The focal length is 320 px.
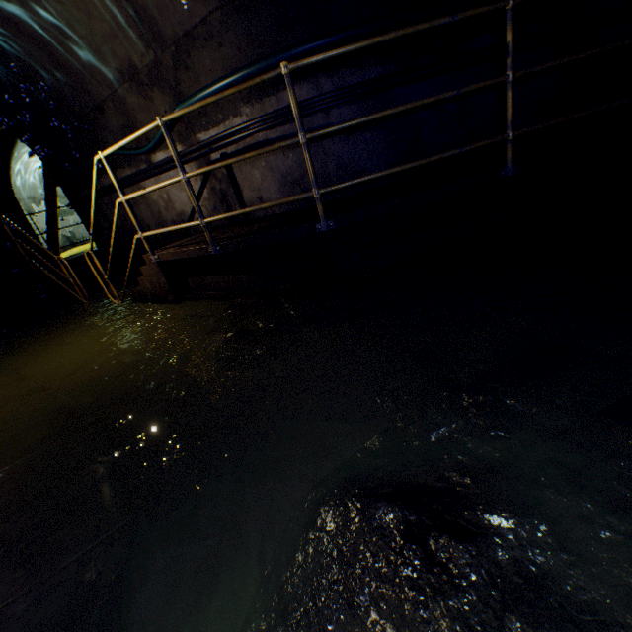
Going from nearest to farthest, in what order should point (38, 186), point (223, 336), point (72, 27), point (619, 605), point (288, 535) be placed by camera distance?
point (619, 605)
point (288, 535)
point (223, 336)
point (72, 27)
point (38, 186)

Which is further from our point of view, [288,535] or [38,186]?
[38,186]

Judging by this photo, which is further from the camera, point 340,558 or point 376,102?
point 376,102

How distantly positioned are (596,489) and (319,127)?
4.15m

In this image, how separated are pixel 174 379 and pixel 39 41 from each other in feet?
18.0

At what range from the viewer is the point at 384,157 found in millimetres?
4062

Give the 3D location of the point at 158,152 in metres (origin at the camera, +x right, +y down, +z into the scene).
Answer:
(-2.58, -2.67, 5.17)

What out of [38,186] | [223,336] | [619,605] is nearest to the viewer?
[619,605]

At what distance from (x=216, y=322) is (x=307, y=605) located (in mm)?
3412

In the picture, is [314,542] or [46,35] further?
[46,35]

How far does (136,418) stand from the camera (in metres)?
2.68

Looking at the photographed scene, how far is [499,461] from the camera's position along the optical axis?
1.41 metres

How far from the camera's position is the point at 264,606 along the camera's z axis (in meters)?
1.20

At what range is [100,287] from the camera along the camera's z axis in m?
7.00

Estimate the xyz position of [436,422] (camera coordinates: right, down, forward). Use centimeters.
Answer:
(66, 58, 171)

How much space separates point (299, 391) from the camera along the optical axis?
2424mm

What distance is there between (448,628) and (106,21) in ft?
21.0

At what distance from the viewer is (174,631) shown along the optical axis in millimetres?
1275

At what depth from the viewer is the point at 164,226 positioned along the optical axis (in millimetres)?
6145

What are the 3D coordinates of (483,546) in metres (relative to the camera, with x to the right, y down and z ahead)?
(0.56, 0.78, 1.06)

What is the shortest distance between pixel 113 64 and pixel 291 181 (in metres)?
3.13

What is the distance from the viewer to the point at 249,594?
1.32 meters

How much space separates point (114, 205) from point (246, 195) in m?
3.84
